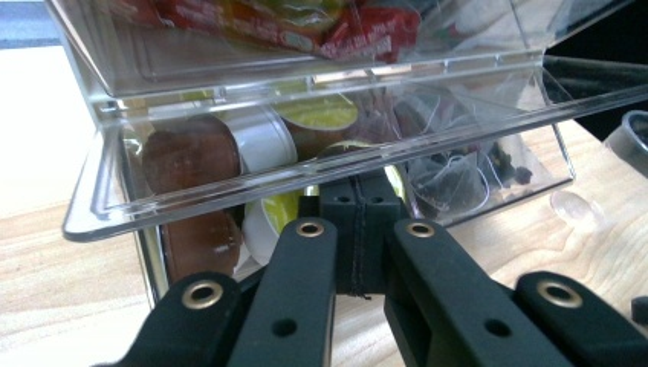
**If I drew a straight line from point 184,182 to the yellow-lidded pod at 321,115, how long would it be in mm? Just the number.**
78

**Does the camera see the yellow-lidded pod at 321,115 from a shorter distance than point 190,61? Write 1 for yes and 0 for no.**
0

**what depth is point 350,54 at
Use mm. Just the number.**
152

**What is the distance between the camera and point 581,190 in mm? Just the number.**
333

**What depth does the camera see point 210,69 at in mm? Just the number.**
145

